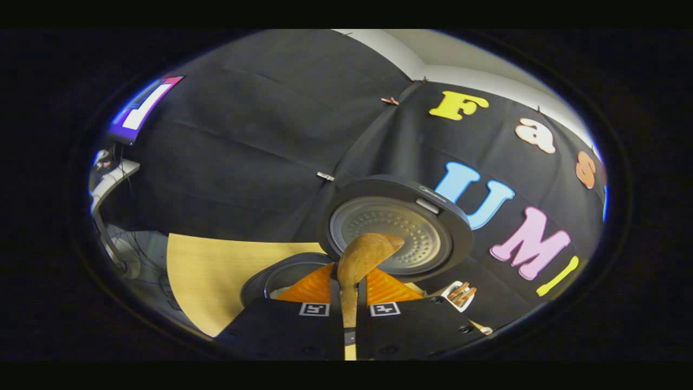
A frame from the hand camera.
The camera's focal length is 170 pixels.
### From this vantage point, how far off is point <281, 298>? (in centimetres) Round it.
About 8 cm

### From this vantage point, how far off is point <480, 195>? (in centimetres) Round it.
About 49 cm

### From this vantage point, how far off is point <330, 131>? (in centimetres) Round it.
About 75 cm

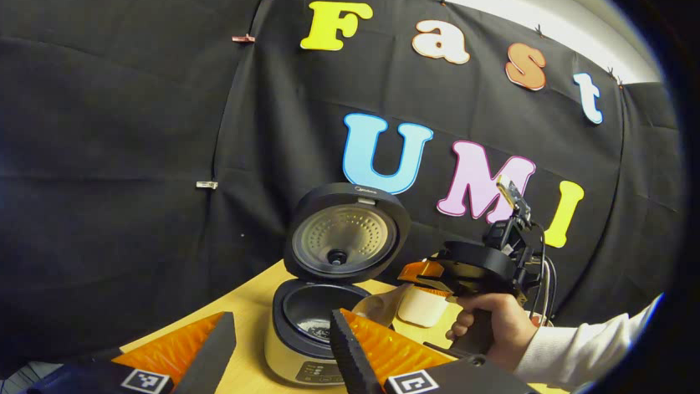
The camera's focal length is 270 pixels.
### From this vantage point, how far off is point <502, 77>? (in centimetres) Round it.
About 87 cm

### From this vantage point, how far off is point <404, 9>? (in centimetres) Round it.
About 90 cm

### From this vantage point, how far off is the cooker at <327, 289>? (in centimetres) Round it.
About 54 cm

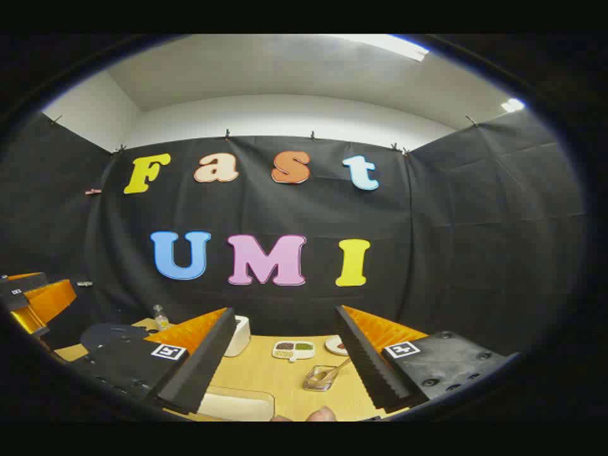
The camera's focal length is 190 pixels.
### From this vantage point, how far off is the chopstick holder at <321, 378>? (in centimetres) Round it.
About 39 cm

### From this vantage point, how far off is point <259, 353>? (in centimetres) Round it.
About 61 cm

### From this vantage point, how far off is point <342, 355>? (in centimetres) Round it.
About 61 cm

